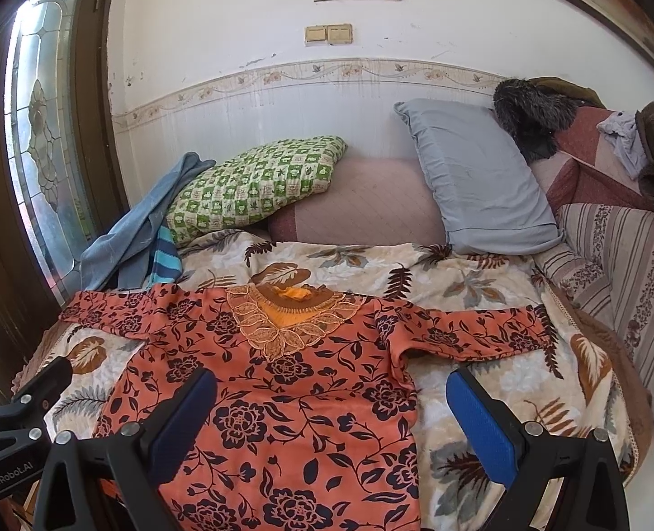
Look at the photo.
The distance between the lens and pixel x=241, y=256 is 72 centimetres.
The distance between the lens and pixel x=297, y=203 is 80 centimetres.
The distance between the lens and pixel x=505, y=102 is 68 centimetres.
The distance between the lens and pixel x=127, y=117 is 99 centimetres.
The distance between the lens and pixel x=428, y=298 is 56 centimetres.
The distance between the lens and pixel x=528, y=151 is 73 centimetres.
